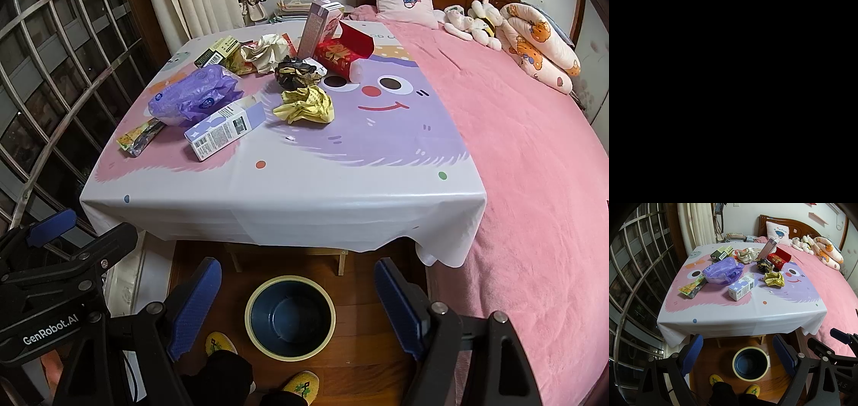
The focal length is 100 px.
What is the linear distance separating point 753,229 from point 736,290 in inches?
68.96

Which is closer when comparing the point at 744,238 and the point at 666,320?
the point at 666,320

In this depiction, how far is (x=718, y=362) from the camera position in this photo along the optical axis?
79.2 cm

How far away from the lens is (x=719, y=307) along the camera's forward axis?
0.31 metres

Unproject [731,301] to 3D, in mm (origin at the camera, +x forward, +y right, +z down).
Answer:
(320, -18, -27)

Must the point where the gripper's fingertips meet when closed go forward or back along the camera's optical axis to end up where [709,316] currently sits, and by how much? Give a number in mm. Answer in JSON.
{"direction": "forward", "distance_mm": 159}

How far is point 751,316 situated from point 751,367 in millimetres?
638

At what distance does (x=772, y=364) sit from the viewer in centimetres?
76.3

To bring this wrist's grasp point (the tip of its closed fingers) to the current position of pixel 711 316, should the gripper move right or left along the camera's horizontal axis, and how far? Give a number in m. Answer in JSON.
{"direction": "left", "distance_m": 0.076}

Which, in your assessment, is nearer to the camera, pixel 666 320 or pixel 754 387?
pixel 666 320

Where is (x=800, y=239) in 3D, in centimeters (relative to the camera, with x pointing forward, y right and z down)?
(125.1, 130.9, -143.6)

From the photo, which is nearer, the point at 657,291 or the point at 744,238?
the point at 657,291

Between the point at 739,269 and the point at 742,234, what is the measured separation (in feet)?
4.62

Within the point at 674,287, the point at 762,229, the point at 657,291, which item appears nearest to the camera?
the point at 674,287

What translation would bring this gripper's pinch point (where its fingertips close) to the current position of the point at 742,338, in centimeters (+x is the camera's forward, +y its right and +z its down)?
(80.3, 5.6, 25.4)

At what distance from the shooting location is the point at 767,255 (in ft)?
1.39

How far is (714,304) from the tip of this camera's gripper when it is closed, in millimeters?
204

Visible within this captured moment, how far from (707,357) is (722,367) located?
0.561 ft

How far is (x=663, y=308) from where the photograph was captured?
0.31 meters

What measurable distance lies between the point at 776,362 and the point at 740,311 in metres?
0.79

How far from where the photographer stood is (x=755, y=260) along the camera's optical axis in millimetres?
459

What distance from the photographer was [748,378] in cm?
53.5

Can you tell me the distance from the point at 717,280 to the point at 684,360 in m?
0.29

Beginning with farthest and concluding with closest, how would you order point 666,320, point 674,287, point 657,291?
point 657,291 → point 674,287 → point 666,320

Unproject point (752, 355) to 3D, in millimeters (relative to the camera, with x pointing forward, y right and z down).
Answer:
(759, 139, 396)

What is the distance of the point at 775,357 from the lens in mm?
804

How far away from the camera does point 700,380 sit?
26.74 inches
